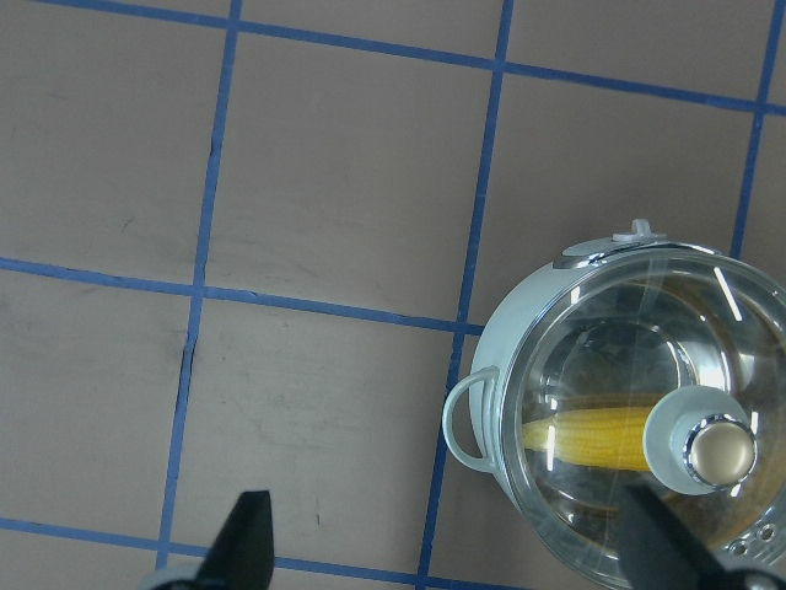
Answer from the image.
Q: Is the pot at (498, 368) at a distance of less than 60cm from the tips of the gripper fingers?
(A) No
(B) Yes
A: (B) Yes
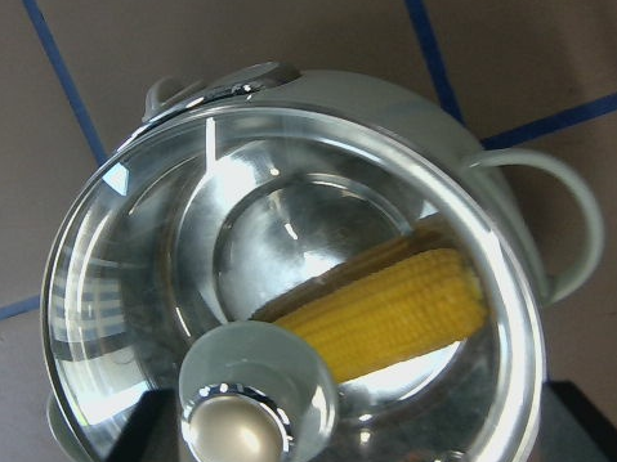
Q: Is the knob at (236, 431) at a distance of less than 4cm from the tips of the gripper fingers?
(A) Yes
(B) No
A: (B) No
